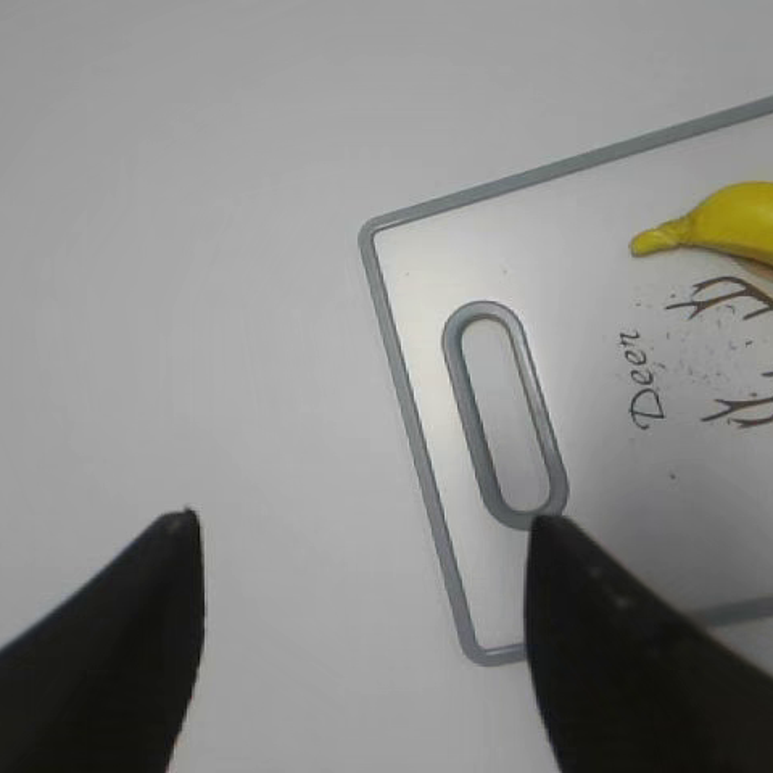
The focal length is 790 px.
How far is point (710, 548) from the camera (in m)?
0.352
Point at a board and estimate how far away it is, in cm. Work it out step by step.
Location: (538, 210)
Opposite edges: (607, 149), (726, 624)
Size in the image = √((726 - 607)² + (624 - 149)²) = 490 px
True size ≈ 22.2 cm
Distance = focal length × true size / size in the image = 790 × 22.2 / 490 = 35.8 cm
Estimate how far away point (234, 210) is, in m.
0.423
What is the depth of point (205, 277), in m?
0.423
